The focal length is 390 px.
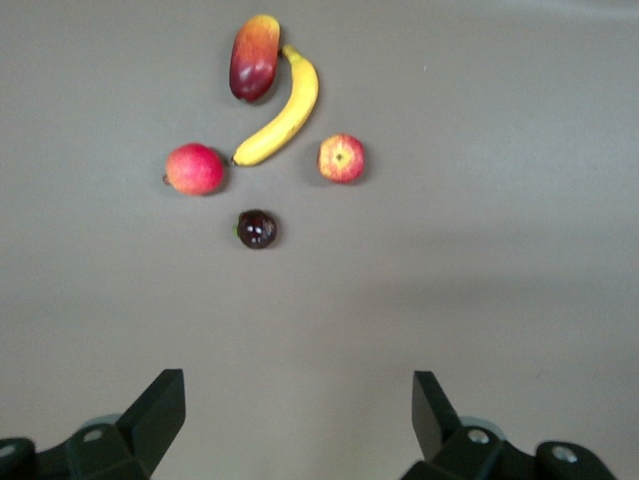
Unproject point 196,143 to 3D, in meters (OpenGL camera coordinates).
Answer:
(-0.197, 0.156, -0.600)

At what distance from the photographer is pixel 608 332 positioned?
624mm

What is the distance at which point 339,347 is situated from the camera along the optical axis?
2.087 ft

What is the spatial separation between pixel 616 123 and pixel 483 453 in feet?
2.222

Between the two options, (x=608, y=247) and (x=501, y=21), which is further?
(x=608, y=247)

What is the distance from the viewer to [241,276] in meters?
0.625

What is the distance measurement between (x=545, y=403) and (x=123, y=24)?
90.3 centimetres

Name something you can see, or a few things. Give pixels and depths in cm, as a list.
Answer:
- banana (285,110): 55.8 cm
- apple (341,158): 53.9 cm
- fruits (257,230): 56.6 cm

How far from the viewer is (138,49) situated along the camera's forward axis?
22.94 inches

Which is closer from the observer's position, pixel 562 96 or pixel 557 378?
pixel 562 96

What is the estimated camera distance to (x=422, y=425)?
0.139m

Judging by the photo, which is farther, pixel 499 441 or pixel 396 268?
pixel 396 268

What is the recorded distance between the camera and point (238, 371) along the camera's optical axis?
0.645 meters

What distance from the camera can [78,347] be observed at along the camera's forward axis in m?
0.644

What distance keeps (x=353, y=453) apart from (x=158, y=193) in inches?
21.36

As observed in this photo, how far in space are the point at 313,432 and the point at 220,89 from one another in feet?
1.898

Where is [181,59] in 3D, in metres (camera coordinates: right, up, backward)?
(-0.215, 0.281, -0.584)

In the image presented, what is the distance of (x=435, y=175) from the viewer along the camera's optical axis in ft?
1.964
